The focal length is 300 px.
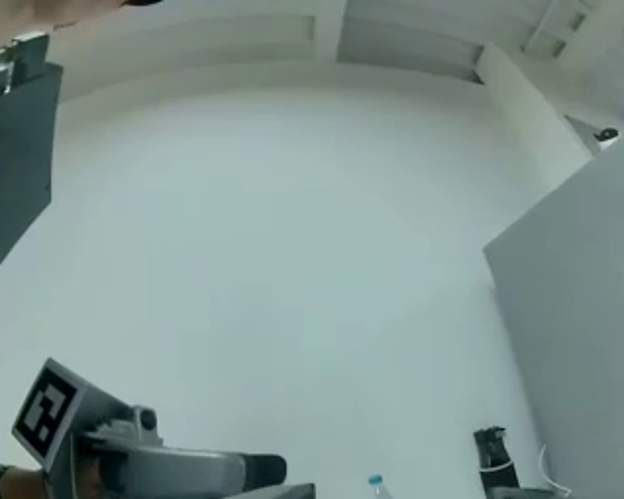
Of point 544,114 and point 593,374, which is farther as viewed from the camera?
point 544,114

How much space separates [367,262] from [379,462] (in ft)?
1.804

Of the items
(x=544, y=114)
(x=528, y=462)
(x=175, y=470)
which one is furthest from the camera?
(x=544, y=114)

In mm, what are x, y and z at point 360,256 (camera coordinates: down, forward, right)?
(17, 877, 138)

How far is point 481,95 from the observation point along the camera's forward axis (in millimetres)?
1534

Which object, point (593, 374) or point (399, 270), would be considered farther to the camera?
point (399, 270)

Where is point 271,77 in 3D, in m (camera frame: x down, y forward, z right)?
(-0.814, 1.445, -0.215)

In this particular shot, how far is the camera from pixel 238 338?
743 millimetres

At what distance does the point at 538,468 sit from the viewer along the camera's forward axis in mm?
497

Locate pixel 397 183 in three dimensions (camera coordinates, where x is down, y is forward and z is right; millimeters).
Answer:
(-241, 1054, 290)

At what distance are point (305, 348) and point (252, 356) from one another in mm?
133

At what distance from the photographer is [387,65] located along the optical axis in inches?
63.82

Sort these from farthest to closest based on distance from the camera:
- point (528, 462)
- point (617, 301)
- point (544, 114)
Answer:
point (544, 114)
point (528, 462)
point (617, 301)

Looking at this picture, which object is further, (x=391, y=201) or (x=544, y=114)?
(x=544, y=114)

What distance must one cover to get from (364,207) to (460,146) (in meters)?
0.606

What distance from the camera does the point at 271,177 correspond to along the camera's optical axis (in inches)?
41.38

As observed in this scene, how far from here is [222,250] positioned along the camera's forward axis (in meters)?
0.891

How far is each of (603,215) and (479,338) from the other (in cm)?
46.9

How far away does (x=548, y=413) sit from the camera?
481 mm

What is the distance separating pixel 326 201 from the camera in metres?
0.995

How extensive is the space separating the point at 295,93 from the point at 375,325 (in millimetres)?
1104

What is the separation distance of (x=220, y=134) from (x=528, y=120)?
1400mm

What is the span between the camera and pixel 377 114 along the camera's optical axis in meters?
1.292
